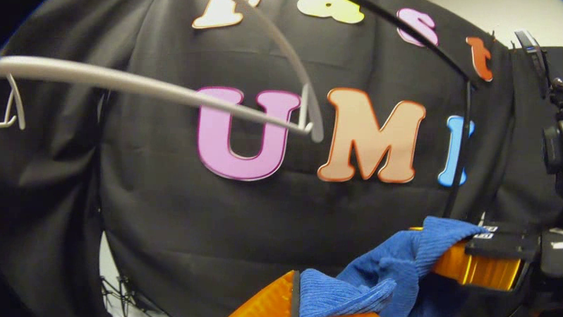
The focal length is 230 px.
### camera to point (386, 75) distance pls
It's roughly 59.0 cm from the lens.

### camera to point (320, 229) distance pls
It's roughly 62.3 cm from the lens.

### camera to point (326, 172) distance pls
It's roughly 60.5 cm from the lens.

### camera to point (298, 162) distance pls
It's roughly 60.4 cm from the lens.

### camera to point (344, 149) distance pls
It's roughly 59.8 cm from the lens.

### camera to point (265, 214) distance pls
It's roughly 61.5 cm from the lens.

